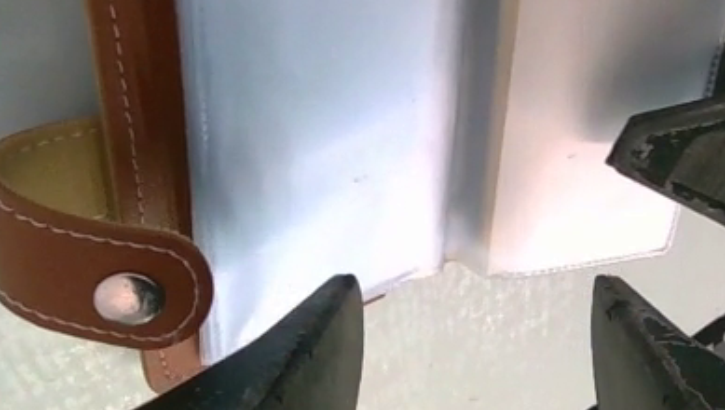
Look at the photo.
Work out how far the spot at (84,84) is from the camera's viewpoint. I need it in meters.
0.141 meters.

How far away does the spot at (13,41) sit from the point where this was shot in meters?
0.132 meters.

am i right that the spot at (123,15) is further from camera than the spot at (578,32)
No.

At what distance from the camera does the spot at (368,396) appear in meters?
0.224 meters.

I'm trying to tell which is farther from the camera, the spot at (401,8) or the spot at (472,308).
The spot at (472,308).

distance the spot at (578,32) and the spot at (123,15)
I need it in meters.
0.092 meters.

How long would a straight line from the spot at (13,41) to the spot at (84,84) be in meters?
0.013 meters.

